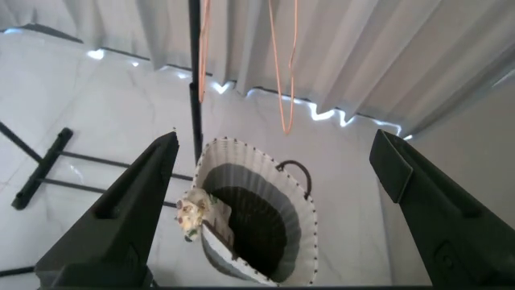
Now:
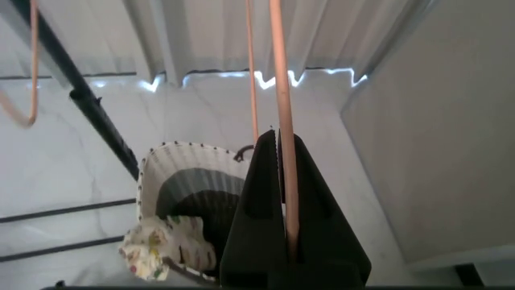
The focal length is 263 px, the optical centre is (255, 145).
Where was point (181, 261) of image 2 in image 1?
[213, 229]
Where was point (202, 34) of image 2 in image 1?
[277, 60]
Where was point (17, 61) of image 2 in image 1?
[130, 41]
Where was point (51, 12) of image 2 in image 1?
[170, 13]
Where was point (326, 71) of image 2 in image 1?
[375, 121]
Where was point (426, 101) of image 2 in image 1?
[458, 175]
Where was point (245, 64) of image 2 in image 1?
[305, 94]
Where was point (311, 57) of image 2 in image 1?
[364, 105]
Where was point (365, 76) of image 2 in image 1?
[411, 136]
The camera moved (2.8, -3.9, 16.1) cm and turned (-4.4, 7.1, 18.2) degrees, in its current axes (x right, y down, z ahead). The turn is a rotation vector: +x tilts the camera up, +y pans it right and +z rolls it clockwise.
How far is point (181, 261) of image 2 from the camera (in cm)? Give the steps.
Same point in image 1: (213, 229)
Lens distortion: small
Without the rotation = (213, 229) rotated by (4.4, -7.1, -18.2) degrees = (206, 223)
Disparity in y = 223 - 261 = -38 px
Pixels from centre = 223 - 145 = 78 px
Depth = (focal length * move down - pixels from centre * move ahead) / disparity = (263 * (-3.9) - 78 * 16.1) / (-38) = (-1025.7 - 1255.8) / (-38) = -2281.5 / (-38) = 60.0 cm
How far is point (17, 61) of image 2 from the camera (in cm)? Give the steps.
Same point in image 1: (130, 41)
Lens distortion: small
Without the rotation = (130, 41) rotated by (4.4, -7.1, -18.2) degrees = (50, 63)
Disparity in x = 50 - 17 = 33 px
Pixels from centre = 50 - 255 = -205 px
Depth = (focal length * move right - pixels from centre * move ahead) / disparity = (263 * 2.8 - (-205) * 16.1) / 33 = (736.4 - (-3300.5)) / 33 = 4036.9 / 33 = 122.3 cm
